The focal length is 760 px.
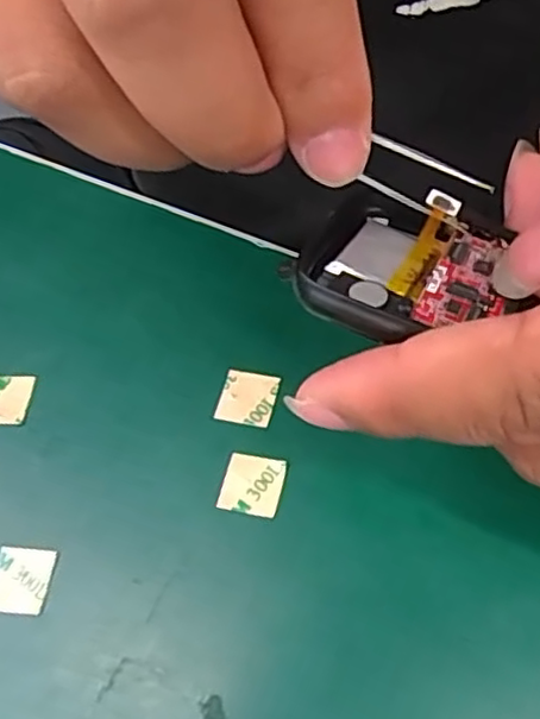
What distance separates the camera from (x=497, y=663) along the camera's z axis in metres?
0.176

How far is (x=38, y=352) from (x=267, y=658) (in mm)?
110

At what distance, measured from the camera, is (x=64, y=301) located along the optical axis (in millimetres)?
241

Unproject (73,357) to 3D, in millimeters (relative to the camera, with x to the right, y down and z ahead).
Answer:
(-56, -2, 230)

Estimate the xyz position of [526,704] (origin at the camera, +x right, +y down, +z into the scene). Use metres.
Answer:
(0.058, 0.077, 0.171)

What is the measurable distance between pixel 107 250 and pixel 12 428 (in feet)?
0.207

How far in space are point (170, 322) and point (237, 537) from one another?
0.227 ft

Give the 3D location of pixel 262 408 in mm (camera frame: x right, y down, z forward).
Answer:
(-1, 13, 214)

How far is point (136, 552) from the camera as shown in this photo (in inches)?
7.89

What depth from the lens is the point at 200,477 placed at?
207mm

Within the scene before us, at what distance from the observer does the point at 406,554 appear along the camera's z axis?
19.1 cm

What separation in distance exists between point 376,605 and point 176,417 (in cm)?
7.4

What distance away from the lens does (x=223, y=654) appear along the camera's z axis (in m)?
0.187

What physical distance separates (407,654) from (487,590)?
0.024m

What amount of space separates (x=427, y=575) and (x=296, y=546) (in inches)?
1.31

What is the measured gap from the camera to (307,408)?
134 millimetres

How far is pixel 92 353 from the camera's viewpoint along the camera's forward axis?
230mm

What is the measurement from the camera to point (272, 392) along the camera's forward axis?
0.215 metres
